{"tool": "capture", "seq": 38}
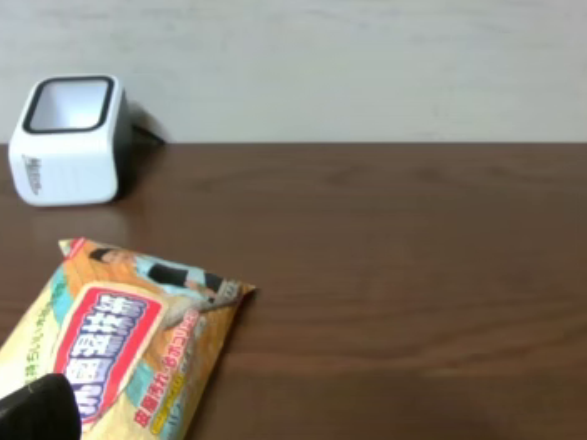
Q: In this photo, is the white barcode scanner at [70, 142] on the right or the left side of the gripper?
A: left
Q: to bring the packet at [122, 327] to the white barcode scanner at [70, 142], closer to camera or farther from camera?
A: farther
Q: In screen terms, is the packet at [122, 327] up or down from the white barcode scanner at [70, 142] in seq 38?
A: down
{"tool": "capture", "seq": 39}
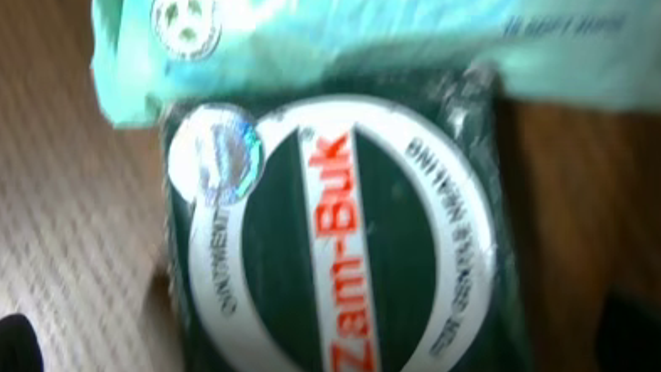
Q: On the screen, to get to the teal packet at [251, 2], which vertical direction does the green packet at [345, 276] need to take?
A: up
